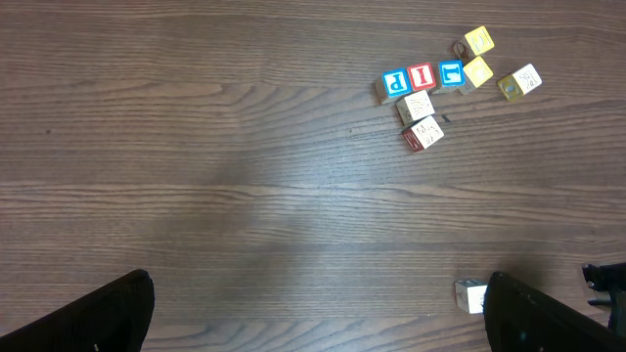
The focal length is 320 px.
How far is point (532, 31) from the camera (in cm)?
43.3
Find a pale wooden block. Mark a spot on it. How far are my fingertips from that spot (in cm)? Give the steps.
Where the fingertips would meet: pixel (310, 289), depth ≈ 9.5 cm
Pale wooden block: pixel (470, 288), depth ≈ 36.9 cm
Ahead = object depth - fingertip depth = 36.9 - 9.5 = 27.4 cm
Right of the fingertips ≈ 18.4 cm
Down from the fingertips ≈ 9.7 cm
Total distance = √(ahead² + right² + down²) = √(27.4² + 18.4² + 9.7²) = 34.4 cm
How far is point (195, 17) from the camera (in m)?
0.388
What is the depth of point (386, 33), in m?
0.411
